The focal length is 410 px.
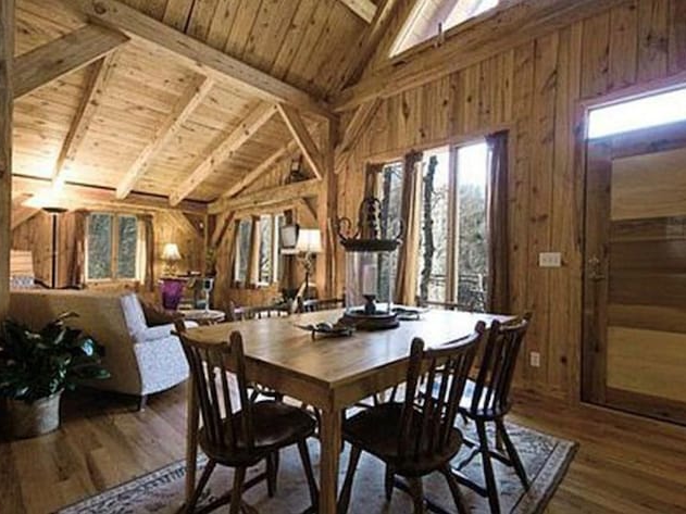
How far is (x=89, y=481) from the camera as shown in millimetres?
2156

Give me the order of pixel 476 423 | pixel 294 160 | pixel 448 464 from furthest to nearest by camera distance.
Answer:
pixel 294 160
pixel 476 423
pixel 448 464

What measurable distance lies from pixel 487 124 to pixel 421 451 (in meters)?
3.34

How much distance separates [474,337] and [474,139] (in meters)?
3.01

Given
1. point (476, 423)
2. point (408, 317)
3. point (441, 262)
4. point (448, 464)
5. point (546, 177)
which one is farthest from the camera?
point (441, 262)

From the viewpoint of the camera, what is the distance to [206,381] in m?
1.65

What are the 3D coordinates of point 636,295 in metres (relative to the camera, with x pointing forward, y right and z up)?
(3.08, 2.20, -0.29)

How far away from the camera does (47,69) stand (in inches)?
137

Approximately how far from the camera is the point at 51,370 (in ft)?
8.67

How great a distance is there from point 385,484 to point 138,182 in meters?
6.56

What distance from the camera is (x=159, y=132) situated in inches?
218

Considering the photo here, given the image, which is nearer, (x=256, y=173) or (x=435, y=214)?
(x=435, y=214)

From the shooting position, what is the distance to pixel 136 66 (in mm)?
4501

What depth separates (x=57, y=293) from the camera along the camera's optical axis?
3.22 meters

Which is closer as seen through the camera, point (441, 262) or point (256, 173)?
point (441, 262)

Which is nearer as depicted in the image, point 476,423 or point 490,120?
point 476,423

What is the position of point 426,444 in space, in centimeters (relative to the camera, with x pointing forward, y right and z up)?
(161, 33, -74)

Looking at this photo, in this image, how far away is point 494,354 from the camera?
1872mm

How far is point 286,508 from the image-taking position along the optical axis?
1.95 m

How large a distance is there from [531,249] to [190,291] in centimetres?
631

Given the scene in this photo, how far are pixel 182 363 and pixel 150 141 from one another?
365 cm

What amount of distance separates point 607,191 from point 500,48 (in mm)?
1694

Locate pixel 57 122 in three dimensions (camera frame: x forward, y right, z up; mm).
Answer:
(5069, -3514, 1657)
